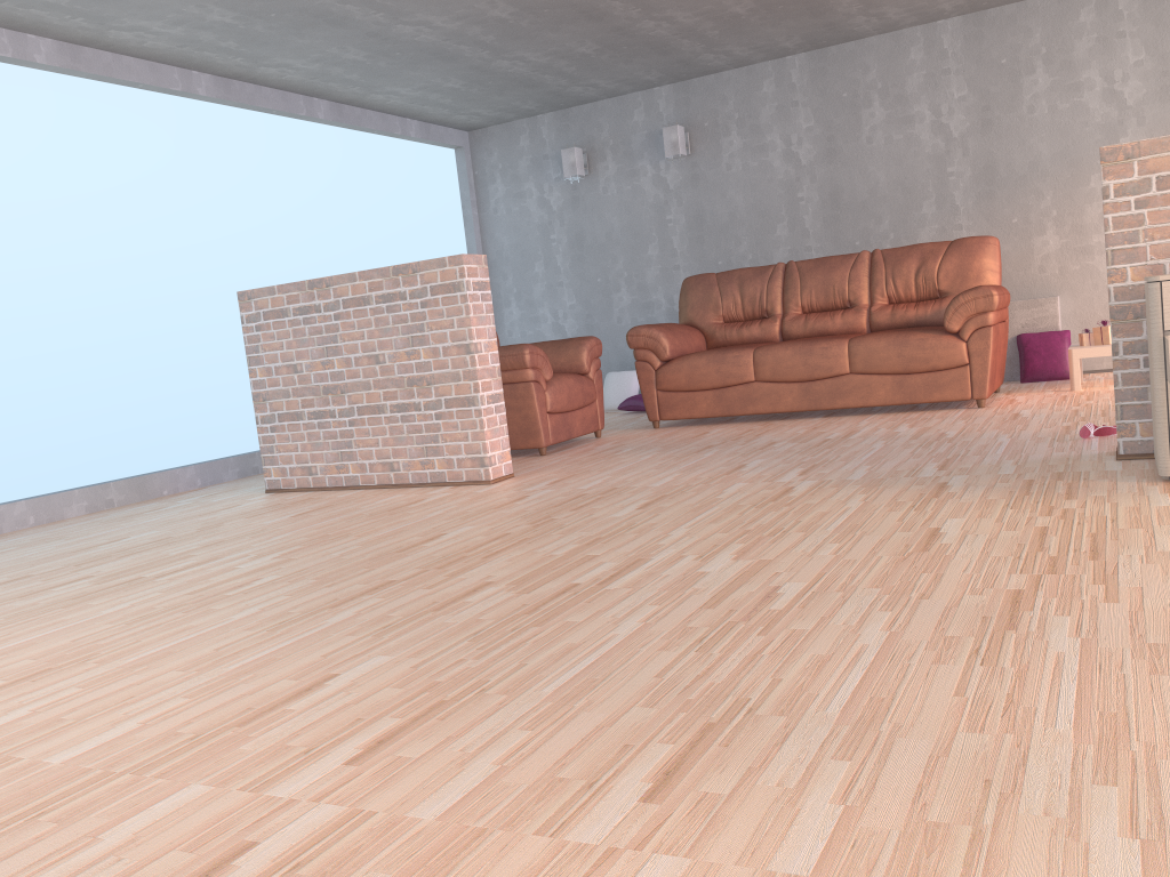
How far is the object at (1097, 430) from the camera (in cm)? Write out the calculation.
Edge pixels: (1078, 433), (1116, 428)
True size ~ 15.2 cm
Apparent size = sqrt((1116 - 1078)**2 + (433 - 428)**2) = 38 px
Focal length ~ 1010 px
Depth = focal length * true size / apparent size = 1010 * 15.2 / 38 = 404.0 cm
